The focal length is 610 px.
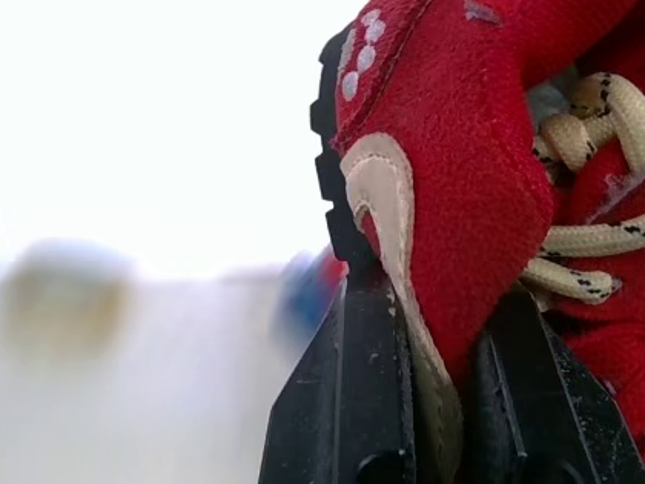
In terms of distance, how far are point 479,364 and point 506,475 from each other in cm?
1.2

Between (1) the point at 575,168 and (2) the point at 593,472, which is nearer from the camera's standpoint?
(2) the point at 593,472

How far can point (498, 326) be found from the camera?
0.230 feet

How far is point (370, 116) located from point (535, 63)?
0.081 feet

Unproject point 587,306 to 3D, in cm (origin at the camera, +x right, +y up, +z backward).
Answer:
(3.6, -0.9, -8.1)

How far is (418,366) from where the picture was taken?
0.072 metres

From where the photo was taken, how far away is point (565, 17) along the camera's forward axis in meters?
0.067

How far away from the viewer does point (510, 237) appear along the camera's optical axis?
6.5 centimetres

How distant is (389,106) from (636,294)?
4.3 cm

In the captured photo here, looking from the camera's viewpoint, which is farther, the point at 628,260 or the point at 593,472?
the point at 628,260

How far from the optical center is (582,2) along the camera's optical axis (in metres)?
0.066

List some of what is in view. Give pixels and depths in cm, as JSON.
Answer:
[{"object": "red shoe", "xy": [595, 254], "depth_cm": 7.8}]

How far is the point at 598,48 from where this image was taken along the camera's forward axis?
0.082 m

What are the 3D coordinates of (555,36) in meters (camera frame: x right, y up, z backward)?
(0.027, 0.024, -0.068)

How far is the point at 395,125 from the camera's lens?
0.260 feet

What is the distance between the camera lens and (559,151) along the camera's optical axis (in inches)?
3.22

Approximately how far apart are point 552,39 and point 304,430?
0.052 metres
